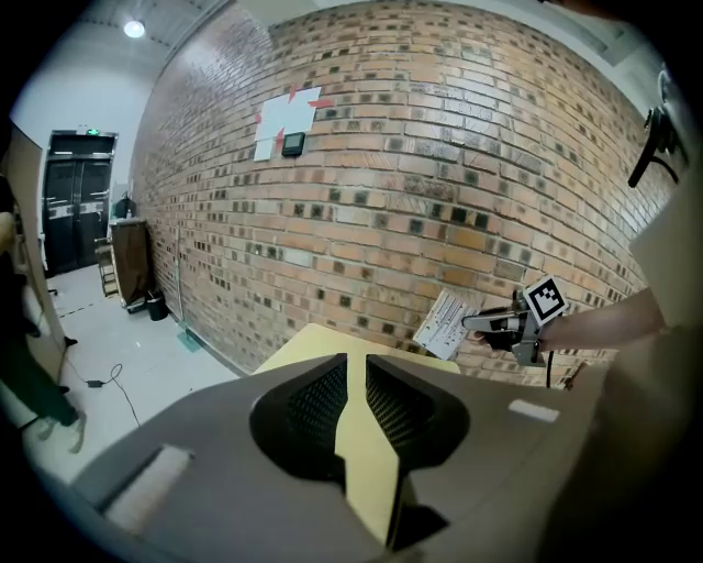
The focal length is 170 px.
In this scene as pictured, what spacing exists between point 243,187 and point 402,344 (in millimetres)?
940

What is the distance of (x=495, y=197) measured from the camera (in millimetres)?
376

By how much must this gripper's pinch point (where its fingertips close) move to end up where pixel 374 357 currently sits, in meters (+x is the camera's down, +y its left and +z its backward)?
(-0.002, -0.005, 0.010)

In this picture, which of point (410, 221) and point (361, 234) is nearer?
point (410, 221)

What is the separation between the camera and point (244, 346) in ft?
2.885

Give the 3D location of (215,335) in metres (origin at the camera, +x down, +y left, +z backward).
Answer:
(0.425, 1.016, -0.976)

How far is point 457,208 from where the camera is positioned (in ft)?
1.382

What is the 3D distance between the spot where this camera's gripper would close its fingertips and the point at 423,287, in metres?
0.454

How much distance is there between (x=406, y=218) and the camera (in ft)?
1.544

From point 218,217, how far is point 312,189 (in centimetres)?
58.7

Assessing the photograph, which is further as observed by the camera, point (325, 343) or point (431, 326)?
point (325, 343)

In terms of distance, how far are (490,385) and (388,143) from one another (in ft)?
1.957

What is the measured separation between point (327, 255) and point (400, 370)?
52.4 cm

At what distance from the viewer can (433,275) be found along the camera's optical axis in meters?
0.491

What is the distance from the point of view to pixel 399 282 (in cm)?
52.7

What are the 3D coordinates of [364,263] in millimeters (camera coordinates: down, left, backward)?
(-50, -34, -544)

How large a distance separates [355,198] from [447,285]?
1.324 ft

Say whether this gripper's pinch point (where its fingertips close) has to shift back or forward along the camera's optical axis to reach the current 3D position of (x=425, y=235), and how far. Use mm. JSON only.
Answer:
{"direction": "forward", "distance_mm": 359}

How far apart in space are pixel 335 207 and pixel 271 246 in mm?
315

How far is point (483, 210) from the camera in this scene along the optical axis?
0.398m

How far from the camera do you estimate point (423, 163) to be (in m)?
0.414

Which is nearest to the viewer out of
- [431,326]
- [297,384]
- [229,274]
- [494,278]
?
[297,384]

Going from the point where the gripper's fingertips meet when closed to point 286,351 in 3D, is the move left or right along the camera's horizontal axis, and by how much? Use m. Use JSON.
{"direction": "left", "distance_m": 0.224}

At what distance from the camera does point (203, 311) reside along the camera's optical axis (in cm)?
95.4

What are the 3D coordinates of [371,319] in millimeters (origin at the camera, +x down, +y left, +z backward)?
(149, -65, -586)

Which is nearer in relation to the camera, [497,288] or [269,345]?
[497,288]

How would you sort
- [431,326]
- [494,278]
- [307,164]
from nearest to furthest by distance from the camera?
1. [431,326]
2. [494,278]
3. [307,164]
